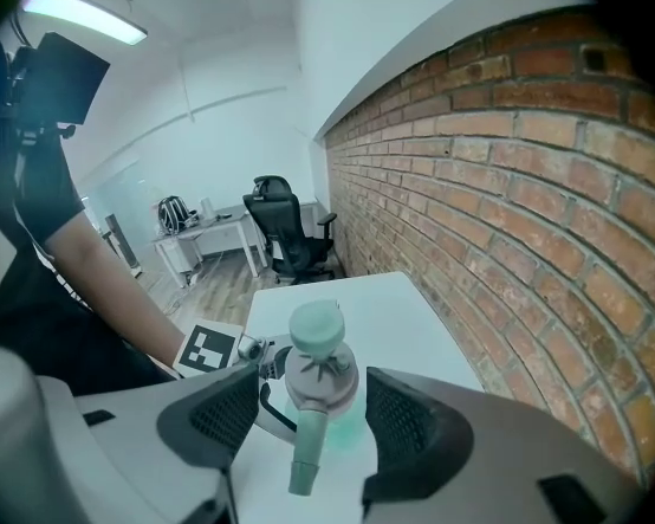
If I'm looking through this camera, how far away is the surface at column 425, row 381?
about 2.4 in
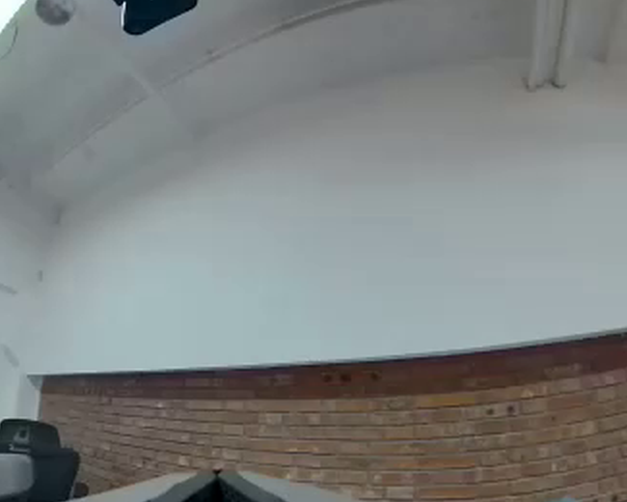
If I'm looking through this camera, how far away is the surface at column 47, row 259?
about 80.1 in
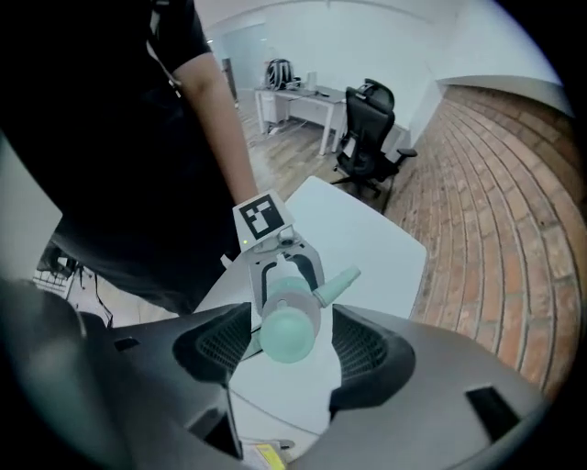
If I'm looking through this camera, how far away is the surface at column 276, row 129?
about 81.0 in
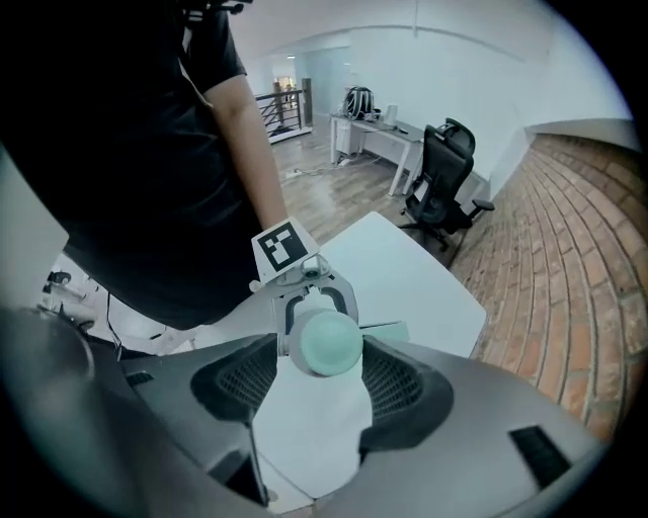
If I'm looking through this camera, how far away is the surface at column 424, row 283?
about 17.2 in
